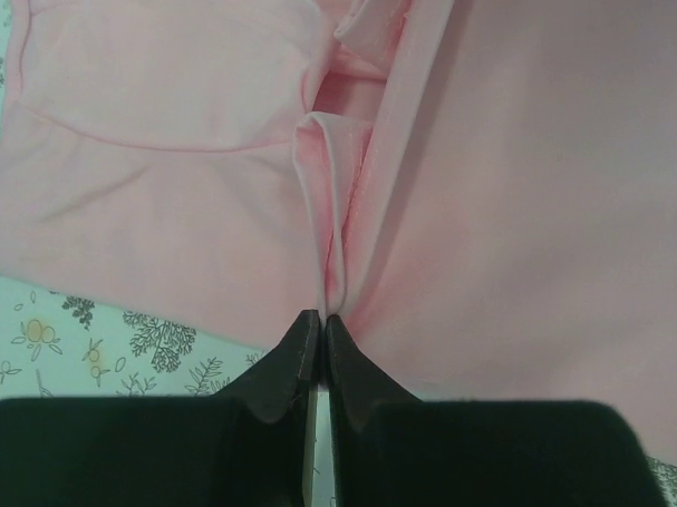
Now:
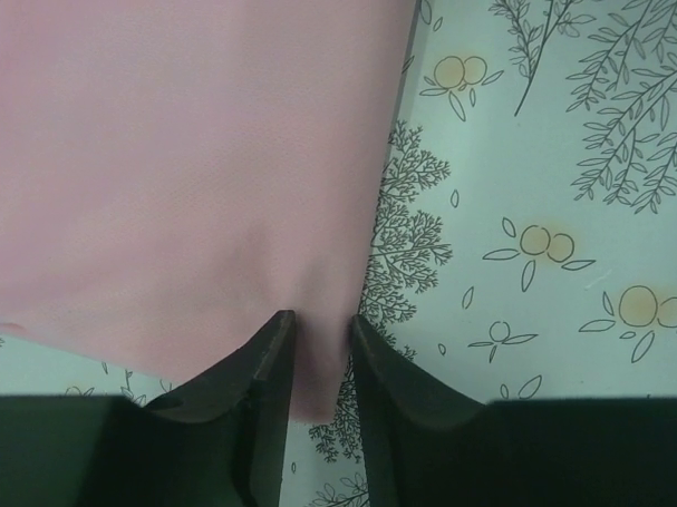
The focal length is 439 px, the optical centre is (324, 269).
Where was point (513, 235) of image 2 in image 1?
out of view
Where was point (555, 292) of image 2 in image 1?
out of view
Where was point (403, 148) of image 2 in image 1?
out of view
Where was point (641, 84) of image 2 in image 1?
out of view
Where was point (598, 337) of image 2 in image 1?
out of view
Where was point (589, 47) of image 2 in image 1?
out of view
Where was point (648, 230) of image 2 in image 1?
out of view
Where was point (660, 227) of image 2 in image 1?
out of view
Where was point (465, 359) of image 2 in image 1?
out of view
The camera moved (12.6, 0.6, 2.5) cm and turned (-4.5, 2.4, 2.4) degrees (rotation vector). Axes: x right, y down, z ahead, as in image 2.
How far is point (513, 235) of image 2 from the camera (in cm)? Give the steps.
In image 1: out of view, so can't triangulate
Estimated depth ≈ 14.0 cm
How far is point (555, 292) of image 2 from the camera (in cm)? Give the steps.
In image 1: out of view, so can't triangulate
Estimated depth ≈ 13.8 cm
